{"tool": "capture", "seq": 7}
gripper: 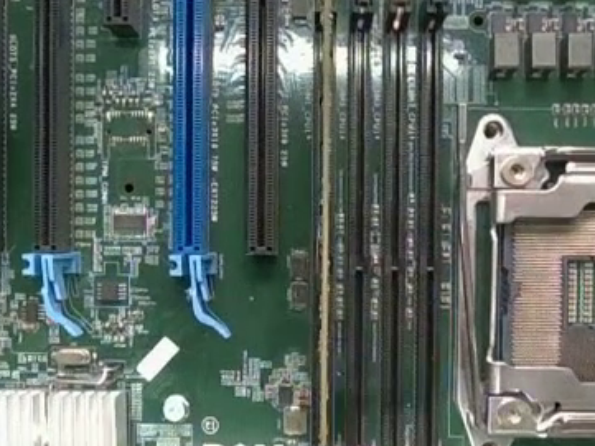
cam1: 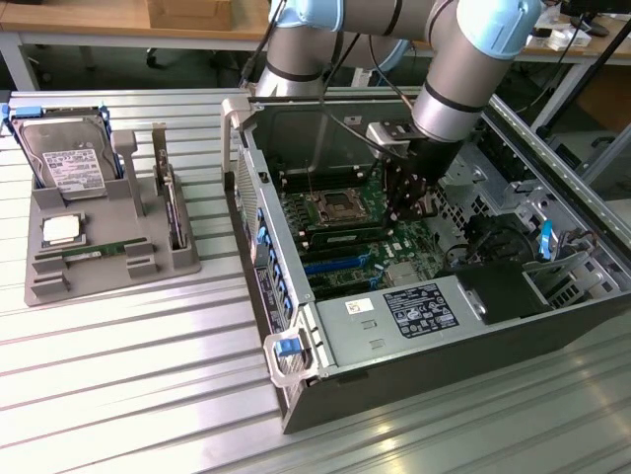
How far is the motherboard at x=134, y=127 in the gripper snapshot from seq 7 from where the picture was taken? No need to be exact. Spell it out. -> Nineteen centimetres
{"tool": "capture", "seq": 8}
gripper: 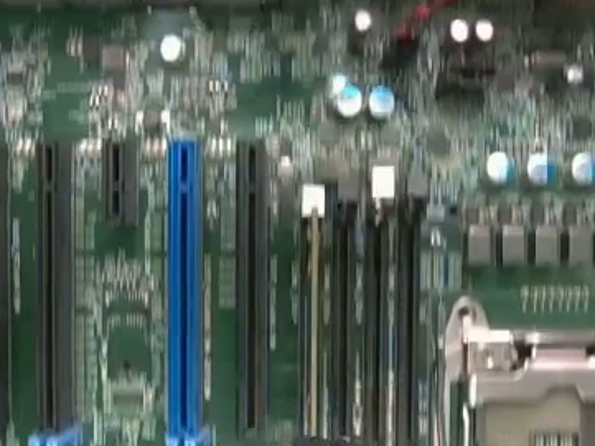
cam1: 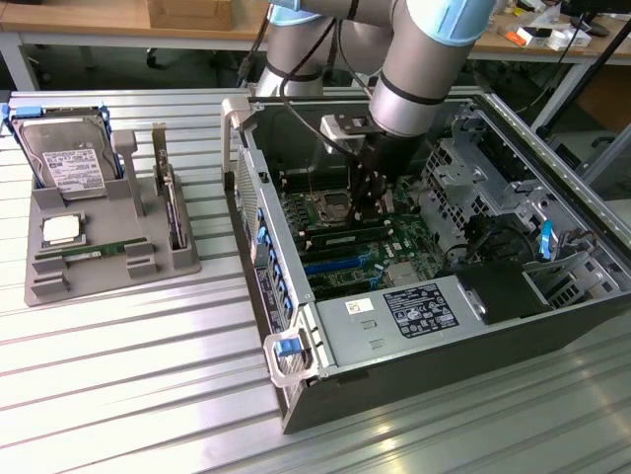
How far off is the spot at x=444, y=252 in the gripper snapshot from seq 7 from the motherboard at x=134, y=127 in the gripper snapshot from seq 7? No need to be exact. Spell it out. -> Ten centimetres
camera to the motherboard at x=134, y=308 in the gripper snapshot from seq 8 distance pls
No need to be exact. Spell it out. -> Twenty centimetres
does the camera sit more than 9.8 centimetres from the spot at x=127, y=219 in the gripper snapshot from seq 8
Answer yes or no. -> Yes
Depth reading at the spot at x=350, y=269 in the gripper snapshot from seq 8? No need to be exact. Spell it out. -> Twenty centimetres
